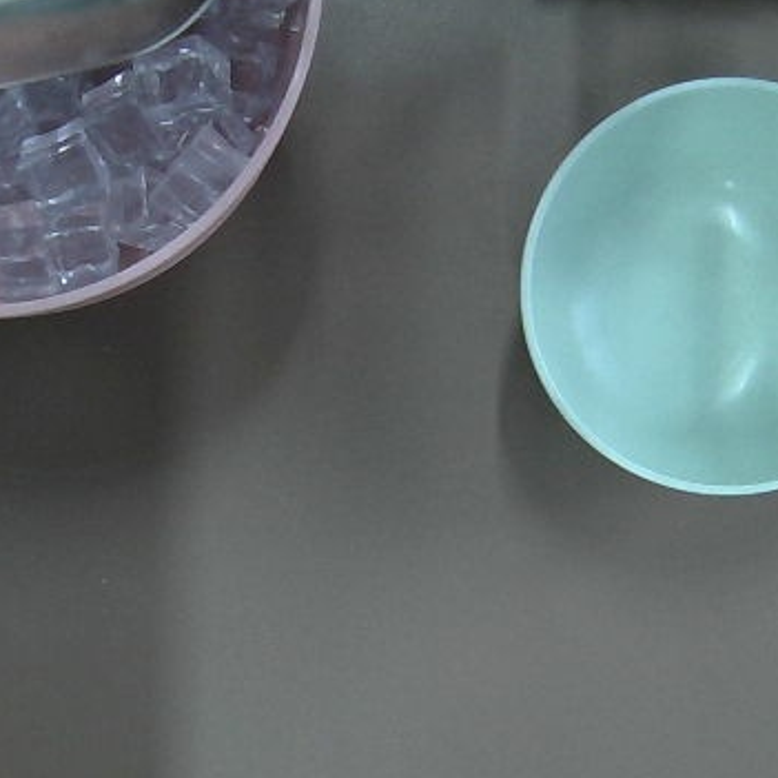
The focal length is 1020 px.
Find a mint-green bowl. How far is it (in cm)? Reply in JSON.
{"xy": [730, 287], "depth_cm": 38.5}
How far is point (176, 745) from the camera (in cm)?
39.1
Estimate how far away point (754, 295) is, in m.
0.384
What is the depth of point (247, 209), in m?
0.388
